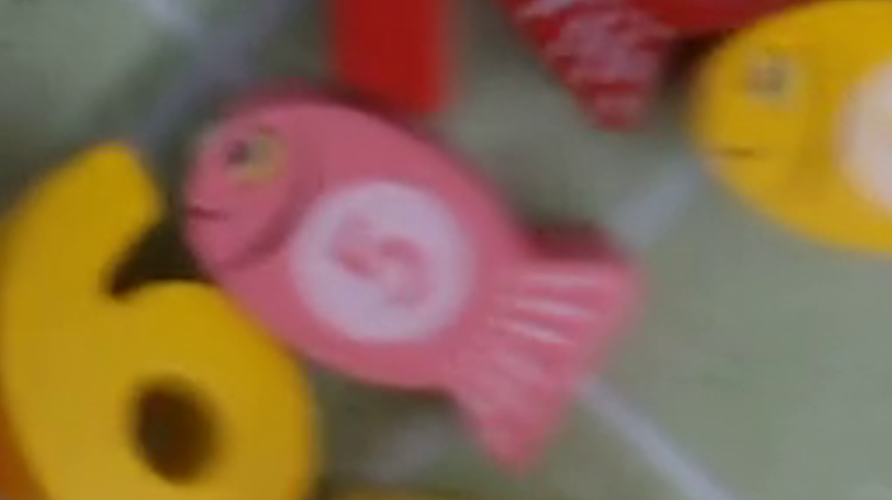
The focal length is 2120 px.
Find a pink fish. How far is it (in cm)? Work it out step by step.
Position in the image: (341, 225)
Edges: (196, 150), (585, 371)
Apparent size = √((585 - 196)² + (371 - 150)²) = 447 px
True size ≈ 4.0 cm
Depth = focal length · true size / apparent size = 2120 · 4.0 / 447 = 19.0 cm
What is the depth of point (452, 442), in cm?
20.4
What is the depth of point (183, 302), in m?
0.190
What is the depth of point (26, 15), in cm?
20.0
